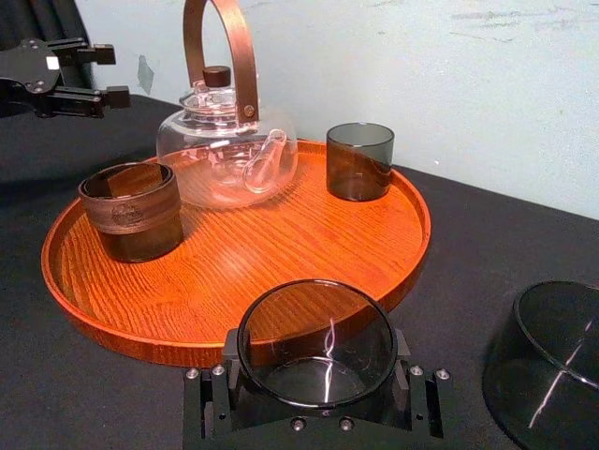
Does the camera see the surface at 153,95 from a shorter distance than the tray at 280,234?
No.

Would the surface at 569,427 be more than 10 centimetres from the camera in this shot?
Yes.

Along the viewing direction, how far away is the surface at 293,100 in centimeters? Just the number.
53.4

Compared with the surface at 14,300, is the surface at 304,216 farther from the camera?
Yes.

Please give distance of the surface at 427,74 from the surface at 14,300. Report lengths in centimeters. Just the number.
42.9

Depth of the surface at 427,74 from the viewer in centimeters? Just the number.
39.4

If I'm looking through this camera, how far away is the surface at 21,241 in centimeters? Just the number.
33.5

